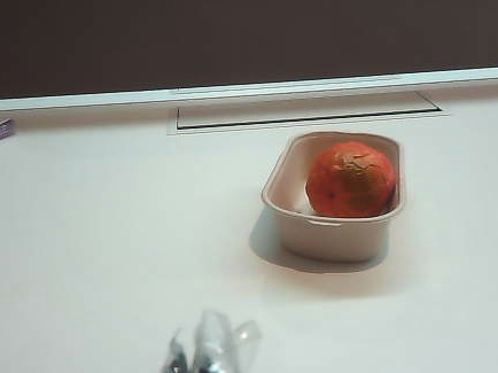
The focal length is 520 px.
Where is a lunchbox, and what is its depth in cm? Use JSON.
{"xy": [334, 231], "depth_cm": 38.4}
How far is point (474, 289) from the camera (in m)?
0.378
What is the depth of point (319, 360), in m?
0.323
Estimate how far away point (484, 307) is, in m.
0.362
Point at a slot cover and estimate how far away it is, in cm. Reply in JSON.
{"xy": [305, 110], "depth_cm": 75.8}
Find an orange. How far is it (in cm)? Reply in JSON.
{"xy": [351, 179], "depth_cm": 42.0}
